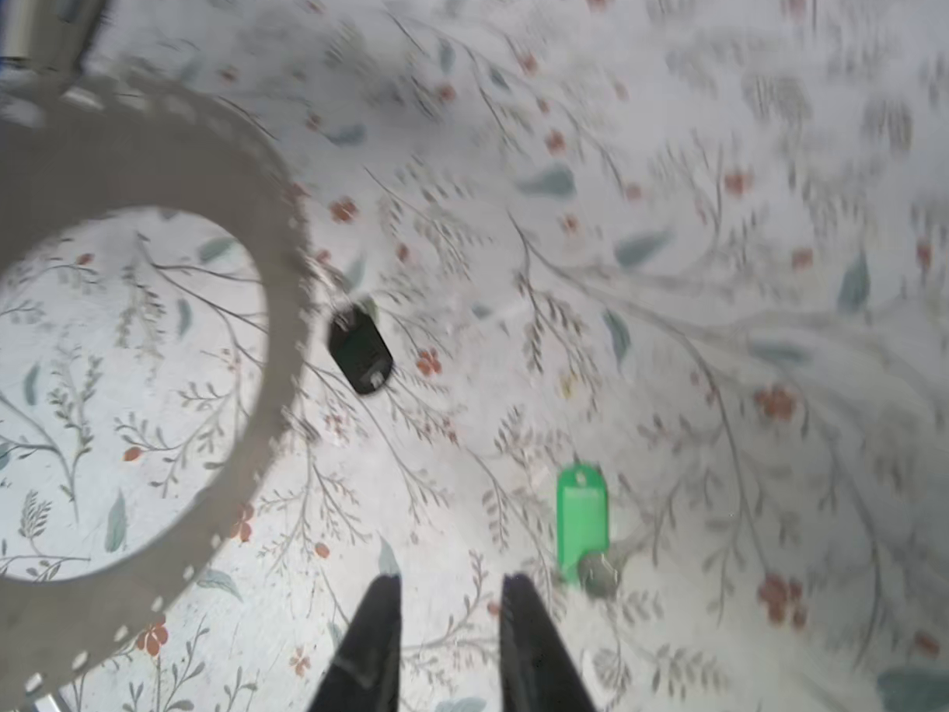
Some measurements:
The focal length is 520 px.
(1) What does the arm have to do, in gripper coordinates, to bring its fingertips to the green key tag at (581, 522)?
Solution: 0.060 m to the right; 0.099 m down; 0.106 m forward
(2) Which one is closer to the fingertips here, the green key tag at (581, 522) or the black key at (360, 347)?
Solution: the green key tag
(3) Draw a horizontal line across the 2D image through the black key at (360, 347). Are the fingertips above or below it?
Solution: below
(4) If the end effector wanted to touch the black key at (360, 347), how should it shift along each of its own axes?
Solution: 0.046 m to the left; 0.057 m down; 0.179 m forward
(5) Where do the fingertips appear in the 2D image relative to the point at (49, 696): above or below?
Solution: above
